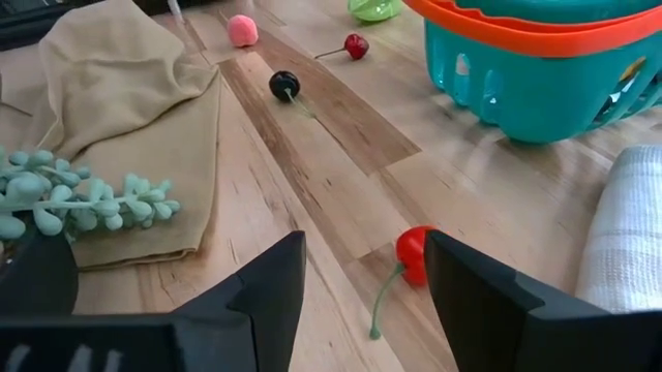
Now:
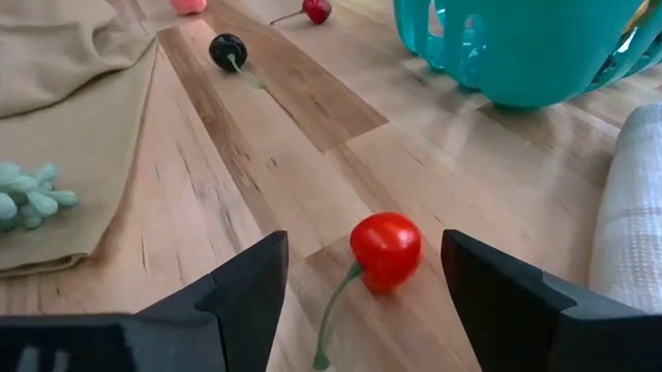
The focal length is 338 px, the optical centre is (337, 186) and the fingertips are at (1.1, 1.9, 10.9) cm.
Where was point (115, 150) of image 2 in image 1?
[200, 167]
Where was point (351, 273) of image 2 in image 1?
[396, 270]
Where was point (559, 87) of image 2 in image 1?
[562, 126]
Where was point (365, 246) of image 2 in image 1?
[407, 250]
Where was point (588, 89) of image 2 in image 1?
[590, 127]
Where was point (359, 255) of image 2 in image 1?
[402, 257]
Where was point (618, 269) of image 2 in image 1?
[596, 273]
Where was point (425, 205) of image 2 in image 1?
[452, 221]
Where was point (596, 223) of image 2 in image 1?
[586, 240]
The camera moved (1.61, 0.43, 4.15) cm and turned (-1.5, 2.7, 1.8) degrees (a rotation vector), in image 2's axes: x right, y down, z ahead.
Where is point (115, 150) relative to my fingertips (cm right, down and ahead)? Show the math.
Match in image 1: (200, 167)
Lens distortion: small
Corrected for the turn = (200, 167) rotated by (1.5, -2.7, -1.8) degrees = (180, 162)
Shift in x = 180 - 115 = 65 px
Pixels from centre = 180 - 337 = -157 px
Depth = (focal length × move right - pixels from centre × move ahead) / shift = (338 × 1.61 - (-157) × 4.15) / 65 = (544.18 - (-651.55)) / 65 = 1195.73 / 65 = 18.4 cm
Right of the camera ≈ -12.2 cm
Down from the camera ≈ -2.0 cm
Offset = (right, down, depth) - fingertips = (-12.2, -2.0, 18.4) - (1.1, 1.9, 10.9) = (-13.3, -3.9, 7.5) cm
Would the fingertips close on that exact spot? no
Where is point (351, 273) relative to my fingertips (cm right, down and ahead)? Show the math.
Match in image 1: (396, 270)
Lens distortion: small
Corrected for the turn = (396, 270) rotated by (1.5, -2.7, -1.8) degrees = (382, 258)
Shift in x = 382 - 351 = 31 px
Pixels from centre = 382 - 337 = 45 px
Depth = (focal length × move right - pixels from centre × move ahead) / shift = (338 × 1.61 - 45 × 4.15) / 31 = (544.18 - 186.75) / 31 = 357.43 / 31 = 11.5 cm
Right of the camera = (x - centre x) × depth / focal length = (351 - 337) × 11.5 / 338 = 0.5 cm
Down from the camera = (y - centre y) × depth / focal length = (273 - 186) × 11.5 / 338 = 3.0 cm
Offset = (right, down, depth) - fingertips = (0.5, 3.0, 11.5) - (1.1, 1.9, 10.9) = (-0.6, 1.1, 0.6) cm
Would the fingertips close on that exact spot? maybe
